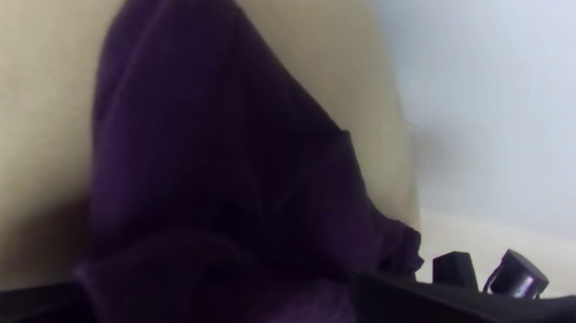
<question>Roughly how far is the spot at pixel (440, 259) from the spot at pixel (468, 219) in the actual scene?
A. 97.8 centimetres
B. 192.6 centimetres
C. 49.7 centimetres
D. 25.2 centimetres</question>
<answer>A</answer>
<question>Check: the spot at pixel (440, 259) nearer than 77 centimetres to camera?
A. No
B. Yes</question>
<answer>B</answer>
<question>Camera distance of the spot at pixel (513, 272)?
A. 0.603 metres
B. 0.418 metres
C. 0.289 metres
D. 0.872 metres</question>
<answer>C</answer>
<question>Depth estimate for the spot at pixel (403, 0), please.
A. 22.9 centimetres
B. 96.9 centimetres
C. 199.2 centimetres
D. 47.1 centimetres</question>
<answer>D</answer>
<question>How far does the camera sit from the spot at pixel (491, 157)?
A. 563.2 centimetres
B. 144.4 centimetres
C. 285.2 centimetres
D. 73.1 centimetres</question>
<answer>D</answer>
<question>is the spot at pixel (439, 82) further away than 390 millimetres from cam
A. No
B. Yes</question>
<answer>B</answer>
